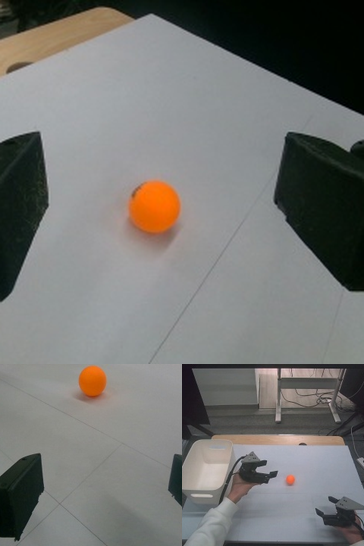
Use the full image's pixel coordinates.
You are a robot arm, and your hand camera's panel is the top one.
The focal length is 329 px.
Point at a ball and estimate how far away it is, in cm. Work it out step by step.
Pixel: (153, 207)
Opposite edges: (155, 179), (155, 234)
Size in the image = 234 − 179 = 55 px
Physical size ≈ 4.1 cm
Depth = focal length × physical size ÷ size in the image = 329 × 4.1 ÷ 55 = 24.5 cm
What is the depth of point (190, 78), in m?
0.44
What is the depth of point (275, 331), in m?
0.23
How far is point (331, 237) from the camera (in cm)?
8.5
